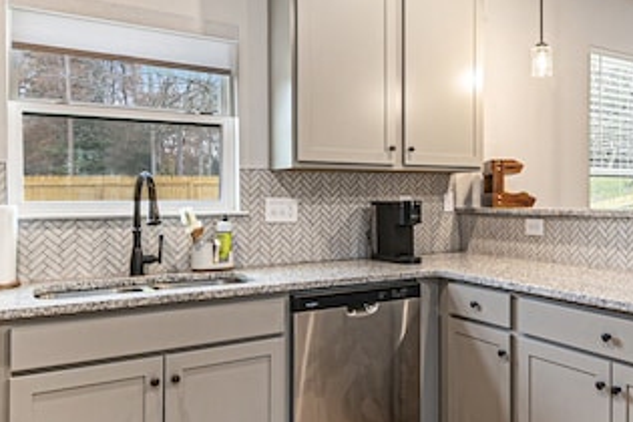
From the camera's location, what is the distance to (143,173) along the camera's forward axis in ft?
9.60

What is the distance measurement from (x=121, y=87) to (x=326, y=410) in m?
1.70

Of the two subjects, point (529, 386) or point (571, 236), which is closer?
point (529, 386)

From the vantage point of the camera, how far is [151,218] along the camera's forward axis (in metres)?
2.88

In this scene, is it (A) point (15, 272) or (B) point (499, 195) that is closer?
(A) point (15, 272)

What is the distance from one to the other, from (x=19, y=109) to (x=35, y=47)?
0.27 meters

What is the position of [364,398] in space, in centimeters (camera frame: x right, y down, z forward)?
(22, 83, 267)

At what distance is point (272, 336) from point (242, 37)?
1.48 m

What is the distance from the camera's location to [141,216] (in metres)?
2.90

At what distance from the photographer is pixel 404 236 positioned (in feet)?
10.3

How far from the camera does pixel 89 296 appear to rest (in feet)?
8.24

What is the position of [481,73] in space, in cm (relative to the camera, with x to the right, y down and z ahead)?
(93, -77, 329)

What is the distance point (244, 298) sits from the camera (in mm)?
2465

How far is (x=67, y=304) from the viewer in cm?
217

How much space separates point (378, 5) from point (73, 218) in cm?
171

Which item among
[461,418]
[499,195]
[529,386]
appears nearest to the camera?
[529,386]

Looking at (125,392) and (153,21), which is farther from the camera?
(153,21)

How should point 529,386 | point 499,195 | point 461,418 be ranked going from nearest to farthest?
point 529,386 → point 461,418 → point 499,195

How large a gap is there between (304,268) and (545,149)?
2089mm

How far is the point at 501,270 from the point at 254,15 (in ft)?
5.70

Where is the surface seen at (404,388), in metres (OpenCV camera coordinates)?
(0.42, 0.82, 2.76)

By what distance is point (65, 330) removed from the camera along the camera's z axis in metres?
2.20

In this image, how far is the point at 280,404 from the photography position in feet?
8.30
